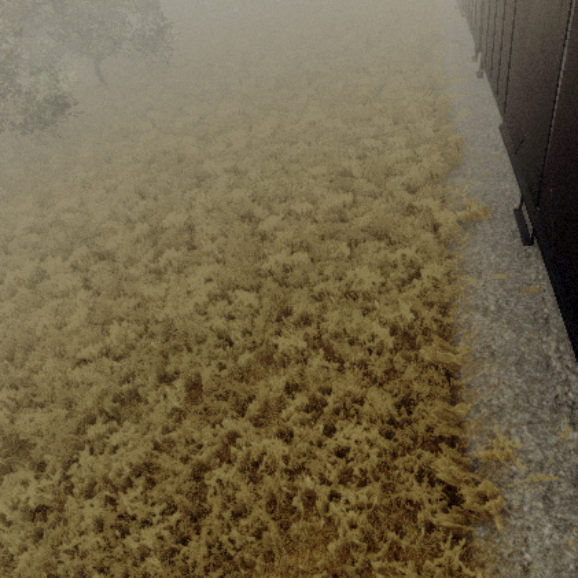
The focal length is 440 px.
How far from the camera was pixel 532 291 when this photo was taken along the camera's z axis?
7.78 metres

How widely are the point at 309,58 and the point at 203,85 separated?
5606mm

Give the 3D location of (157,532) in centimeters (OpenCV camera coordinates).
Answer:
(-170, 313, 618)

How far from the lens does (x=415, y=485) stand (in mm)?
6137

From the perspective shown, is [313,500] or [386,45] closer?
[313,500]

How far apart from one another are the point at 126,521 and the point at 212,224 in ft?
23.1

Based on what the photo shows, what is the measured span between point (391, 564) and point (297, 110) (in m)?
15.8

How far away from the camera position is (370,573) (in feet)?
19.1

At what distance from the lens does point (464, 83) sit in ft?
52.2

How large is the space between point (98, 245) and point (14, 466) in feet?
19.2

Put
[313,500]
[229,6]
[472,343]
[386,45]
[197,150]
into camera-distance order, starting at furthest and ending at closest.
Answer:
[229,6] > [386,45] > [197,150] > [472,343] > [313,500]

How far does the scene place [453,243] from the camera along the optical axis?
9.43 metres

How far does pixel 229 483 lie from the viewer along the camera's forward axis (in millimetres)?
6756

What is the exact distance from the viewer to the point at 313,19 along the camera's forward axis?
30.6 metres

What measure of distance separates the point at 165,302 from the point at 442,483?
6.55 metres

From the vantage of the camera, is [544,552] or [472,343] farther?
[472,343]

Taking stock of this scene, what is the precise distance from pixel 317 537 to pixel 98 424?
412 cm

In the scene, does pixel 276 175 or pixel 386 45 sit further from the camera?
pixel 386 45

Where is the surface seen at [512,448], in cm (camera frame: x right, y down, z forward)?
(303, 212, 601)

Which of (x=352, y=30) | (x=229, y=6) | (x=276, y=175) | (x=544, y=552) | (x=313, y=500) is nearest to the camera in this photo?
(x=544, y=552)

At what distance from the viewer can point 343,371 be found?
25.8 feet
